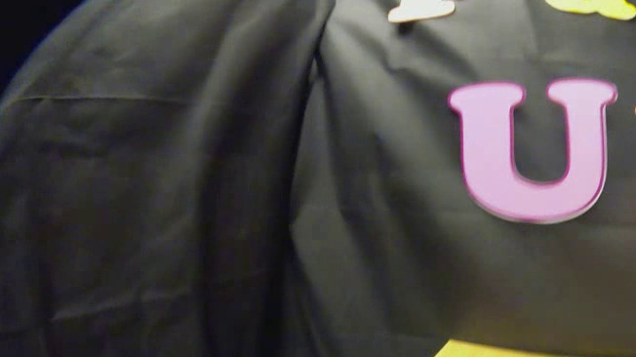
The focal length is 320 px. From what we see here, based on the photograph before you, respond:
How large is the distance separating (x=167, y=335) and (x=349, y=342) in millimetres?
455

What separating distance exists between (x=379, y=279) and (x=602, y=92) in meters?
0.66

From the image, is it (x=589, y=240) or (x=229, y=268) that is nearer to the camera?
(x=589, y=240)

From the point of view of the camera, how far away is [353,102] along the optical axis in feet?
2.52

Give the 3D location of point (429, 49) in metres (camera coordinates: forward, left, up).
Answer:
(0.637, -0.218, 0.351)

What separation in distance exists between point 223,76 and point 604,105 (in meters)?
0.73

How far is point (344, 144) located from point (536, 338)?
0.66 meters

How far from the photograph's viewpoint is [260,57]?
0.71m

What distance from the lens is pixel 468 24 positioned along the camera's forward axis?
577 millimetres

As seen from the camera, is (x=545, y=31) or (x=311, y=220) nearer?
(x=545, y=31)

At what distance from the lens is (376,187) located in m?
0.70

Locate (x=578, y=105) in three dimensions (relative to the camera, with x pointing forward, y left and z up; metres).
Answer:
(0.402, -0.427, 0.185)

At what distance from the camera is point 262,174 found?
0.73 metres

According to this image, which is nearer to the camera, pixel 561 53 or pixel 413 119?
pixel 561 53

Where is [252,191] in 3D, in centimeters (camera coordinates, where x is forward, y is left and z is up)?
(70.1, 14.9, -2.7)

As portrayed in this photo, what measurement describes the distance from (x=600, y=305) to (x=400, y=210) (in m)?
0.47

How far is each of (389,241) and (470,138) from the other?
0.31 meters

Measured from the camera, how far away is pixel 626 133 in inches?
13.35

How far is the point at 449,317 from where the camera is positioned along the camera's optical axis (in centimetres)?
54.4

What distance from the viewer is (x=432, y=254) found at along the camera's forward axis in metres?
0.58

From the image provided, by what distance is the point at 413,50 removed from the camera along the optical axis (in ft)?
2.19
